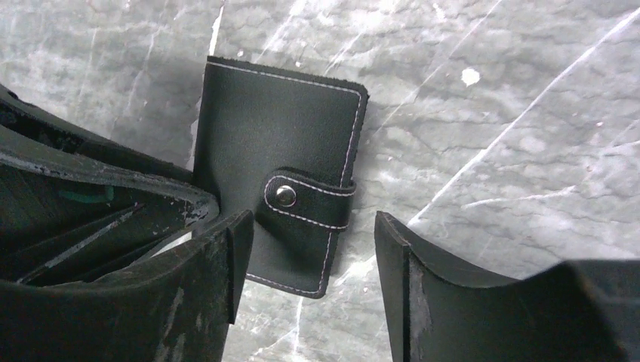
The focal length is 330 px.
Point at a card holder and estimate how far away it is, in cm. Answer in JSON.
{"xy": [283, 116], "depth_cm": 14.2}
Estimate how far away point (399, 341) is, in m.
0.10
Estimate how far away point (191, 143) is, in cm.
17.3
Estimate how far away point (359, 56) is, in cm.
14.6
